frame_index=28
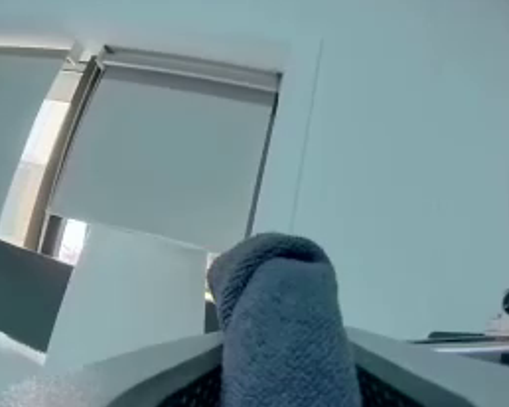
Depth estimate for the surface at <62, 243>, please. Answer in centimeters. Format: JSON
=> {"value_cm": 113.4}
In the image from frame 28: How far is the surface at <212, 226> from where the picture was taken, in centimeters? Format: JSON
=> {"value_cm": 97.6}
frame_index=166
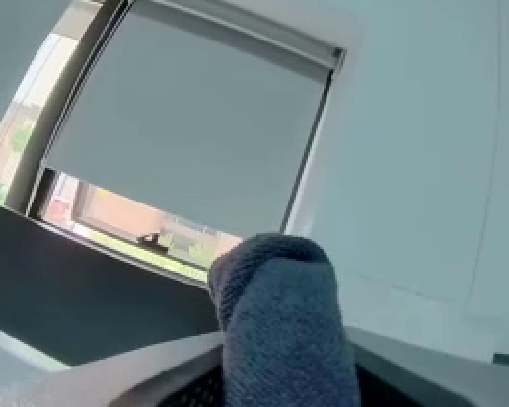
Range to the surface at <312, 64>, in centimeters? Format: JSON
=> {"value_cm": 88.2}
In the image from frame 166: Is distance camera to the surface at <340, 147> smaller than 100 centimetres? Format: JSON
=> {"value": true}
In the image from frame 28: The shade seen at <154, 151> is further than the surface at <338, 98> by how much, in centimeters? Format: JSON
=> {"value_cm": 16.1}
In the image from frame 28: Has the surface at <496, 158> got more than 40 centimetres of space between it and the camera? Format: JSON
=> {"value": true}
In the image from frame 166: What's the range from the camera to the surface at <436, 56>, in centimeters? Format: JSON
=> {"value_cm": 74.9}
